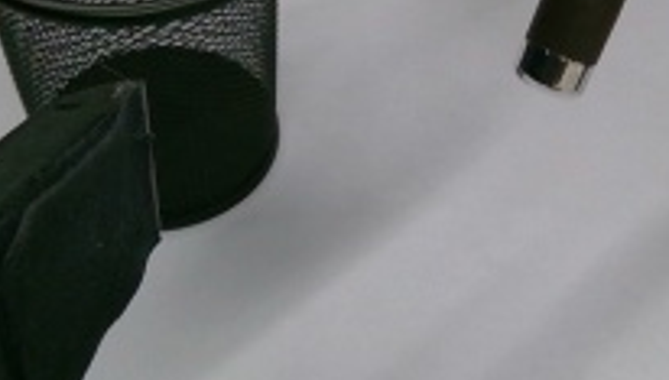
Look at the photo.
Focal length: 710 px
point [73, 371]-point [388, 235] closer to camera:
point [73, 371]
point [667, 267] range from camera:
0.248 metres
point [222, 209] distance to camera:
0.248 metres
